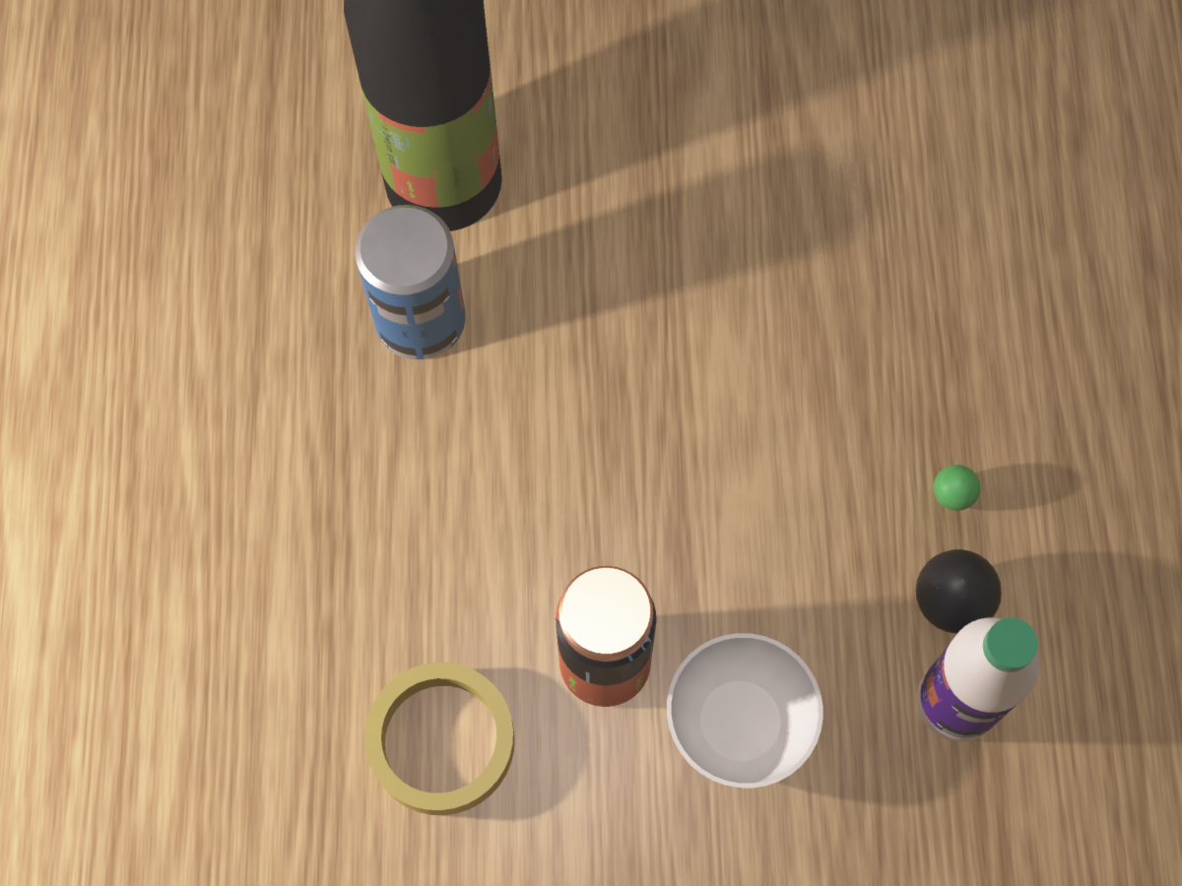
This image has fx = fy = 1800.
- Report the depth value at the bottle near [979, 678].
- About 1.081 m from the camera.
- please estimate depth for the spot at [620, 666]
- Around 1.098 m.
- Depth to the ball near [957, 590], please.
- Depth: 1.183 m.
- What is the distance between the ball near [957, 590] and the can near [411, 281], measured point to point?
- My estimate is 0.414 m.
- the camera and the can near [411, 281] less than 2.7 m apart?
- Yes
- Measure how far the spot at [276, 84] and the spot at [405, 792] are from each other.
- Roughly 0.557 m in a straight line.
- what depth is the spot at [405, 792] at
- About 1.171 m.
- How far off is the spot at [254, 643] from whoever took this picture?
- Roughly 1.229 m.
